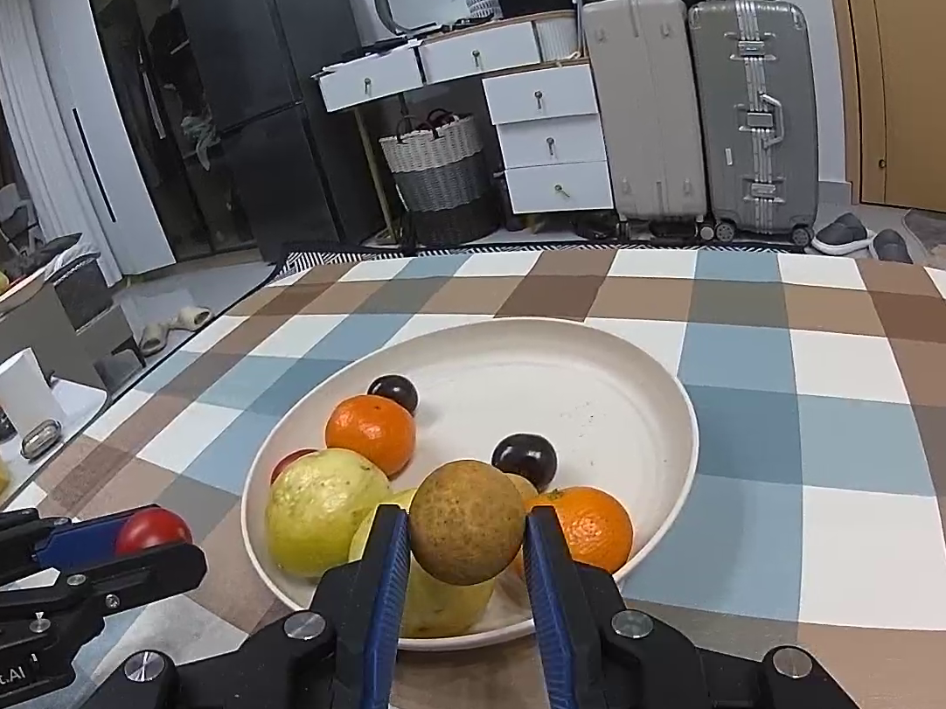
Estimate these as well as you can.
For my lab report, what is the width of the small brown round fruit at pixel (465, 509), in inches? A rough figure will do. 1
